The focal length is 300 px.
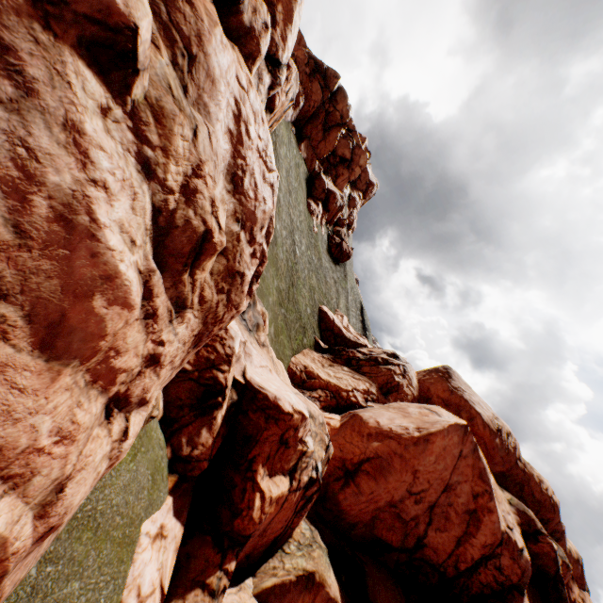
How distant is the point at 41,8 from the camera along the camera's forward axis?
81.0 inches

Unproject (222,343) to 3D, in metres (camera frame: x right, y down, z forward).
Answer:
(-2.74, 1.46, 10.52)

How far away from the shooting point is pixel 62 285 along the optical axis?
256cm

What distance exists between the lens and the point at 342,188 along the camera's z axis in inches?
2734

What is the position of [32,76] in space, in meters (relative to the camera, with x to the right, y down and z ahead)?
(-1.88, -1.57, 2.11)

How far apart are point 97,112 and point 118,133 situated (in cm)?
23

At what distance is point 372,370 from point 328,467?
1739cm

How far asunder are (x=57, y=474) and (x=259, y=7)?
23.4 ft

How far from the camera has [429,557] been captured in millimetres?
23391

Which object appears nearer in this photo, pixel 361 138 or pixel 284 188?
pixel 284 188

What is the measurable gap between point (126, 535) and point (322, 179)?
187 feet

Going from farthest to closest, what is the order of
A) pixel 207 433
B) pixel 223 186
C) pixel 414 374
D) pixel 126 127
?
pixel 414 374
pixel 207 433
pixel 223 186
pixel 126 127

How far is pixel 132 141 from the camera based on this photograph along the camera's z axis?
2924 millimetres

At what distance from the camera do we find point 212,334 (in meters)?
5.46

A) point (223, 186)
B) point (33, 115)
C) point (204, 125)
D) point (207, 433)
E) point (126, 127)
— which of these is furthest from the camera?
point (207, 433)

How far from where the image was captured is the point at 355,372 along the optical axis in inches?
1410

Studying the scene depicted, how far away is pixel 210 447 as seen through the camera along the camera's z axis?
9.60 m

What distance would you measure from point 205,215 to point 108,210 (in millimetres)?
1340

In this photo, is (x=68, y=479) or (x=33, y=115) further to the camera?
(x=68, y=479)

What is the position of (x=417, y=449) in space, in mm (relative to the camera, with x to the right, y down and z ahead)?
(7942, 10128, 20578)

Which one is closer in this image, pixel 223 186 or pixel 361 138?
pixel 223 186

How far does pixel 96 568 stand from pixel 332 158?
68576 millimetres

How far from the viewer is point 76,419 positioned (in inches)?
123
